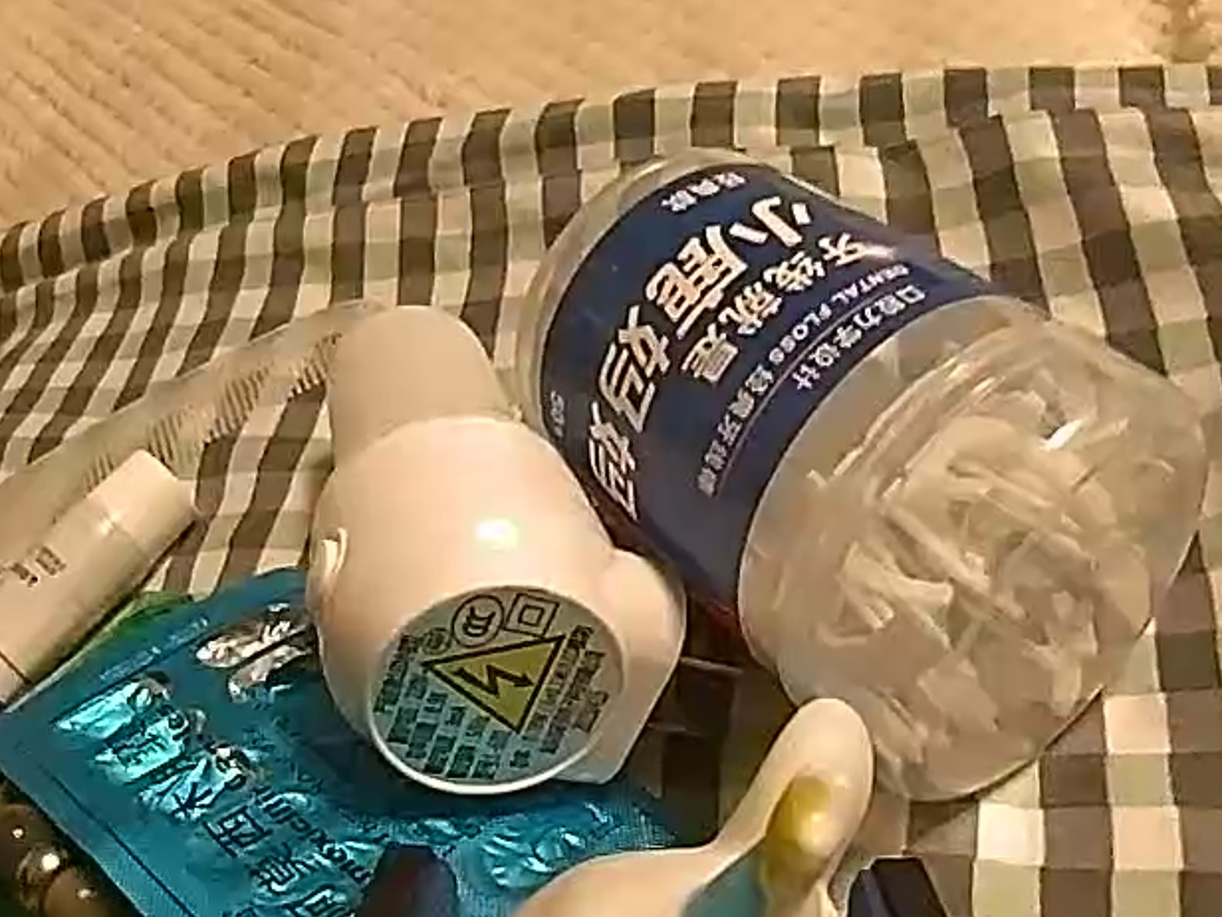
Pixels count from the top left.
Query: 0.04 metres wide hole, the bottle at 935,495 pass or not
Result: No
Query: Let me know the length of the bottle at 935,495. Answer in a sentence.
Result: The longest side of the bottle at 935,495 is approximately 0.098 metres.
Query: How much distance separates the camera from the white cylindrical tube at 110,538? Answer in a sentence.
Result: The white cylindrical tube at 110,538 sits 0.221 metres from the camera.
